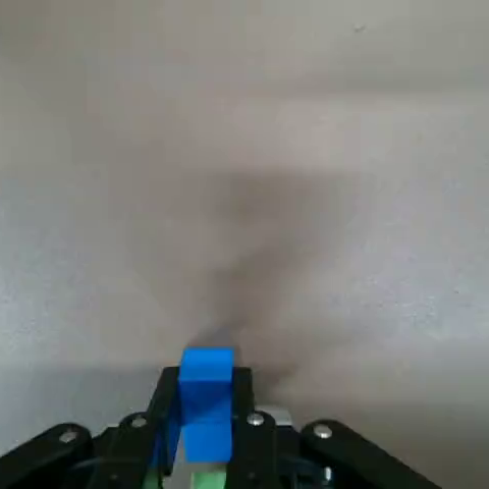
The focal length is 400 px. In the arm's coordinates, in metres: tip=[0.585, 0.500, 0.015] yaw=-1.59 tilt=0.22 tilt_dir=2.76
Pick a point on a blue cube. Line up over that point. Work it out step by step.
Blue cube: at (207, 392)
Going straight down, the gripper lands at: (209, 384)
Error right in the picture ≈ 0.002 m
Error up in the picture ≈ 0.013 m, ignoring height (the point only appears below the landing spot because of the viewpoint)
Picture right, in the arm's axes = (cos(yaw), sin(yaw)) = (cos(-1.59), sin(-1.59)) = (-0.019, -1.000)
Picture up, in the arm's axes = (-sin(yaw), cos(yaw)) = (1.000, -0.019)
Move = error right · picture right + error up · picture up = 0.002 · (-0.019, -1.000) + 0.013 · (1.000, -0.019) = (0.013, -0.002) m
Goal = tip + move = (0.585, 0.500) + (0.013, -0.002) = (0.598, 0.498) m
Distance to move = √(0.013² + (-0.002)²) = 0.013 m
Lined up already (within 0.02 m)? 0.013 < 0.02, so yes
